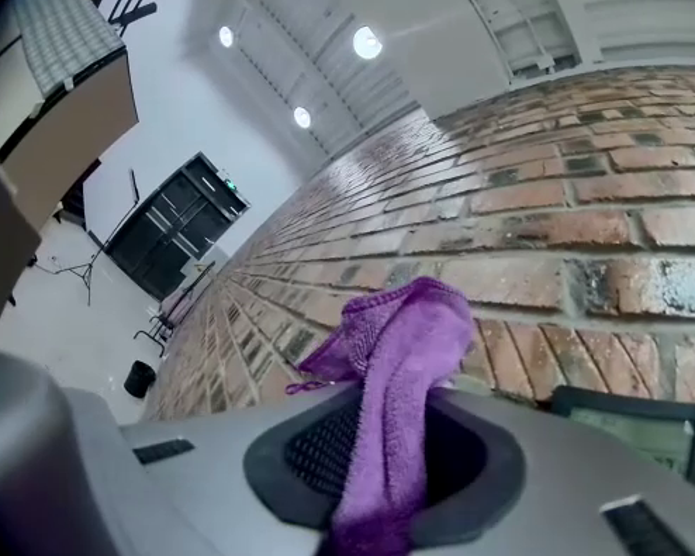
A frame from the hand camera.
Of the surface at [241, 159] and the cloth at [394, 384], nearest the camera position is the cloth at [394, 384].
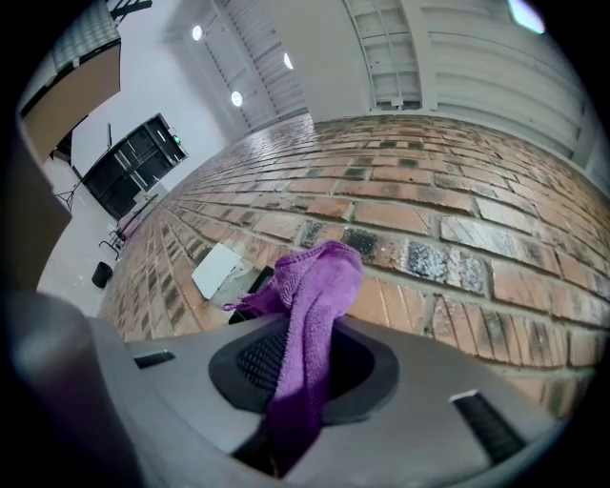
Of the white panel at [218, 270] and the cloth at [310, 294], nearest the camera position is the cloth.
